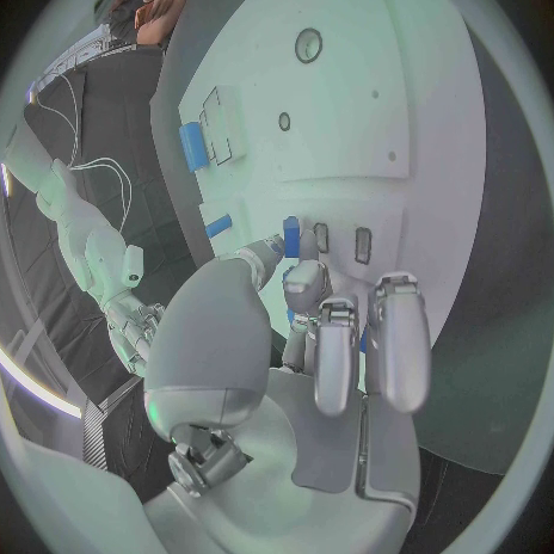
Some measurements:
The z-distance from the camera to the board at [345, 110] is 75 mm.
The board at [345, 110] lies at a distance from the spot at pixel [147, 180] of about 1110 mm.
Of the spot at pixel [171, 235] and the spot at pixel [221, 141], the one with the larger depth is the spot at pixel [171, 235].
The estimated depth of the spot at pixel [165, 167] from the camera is 414 mm.
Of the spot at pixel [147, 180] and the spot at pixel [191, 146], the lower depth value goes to the spot at pixel [191, 146].
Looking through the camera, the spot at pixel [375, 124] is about 68 mm away.
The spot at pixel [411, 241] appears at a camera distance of 87 mm.
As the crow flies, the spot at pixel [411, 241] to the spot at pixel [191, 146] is 278 mm.
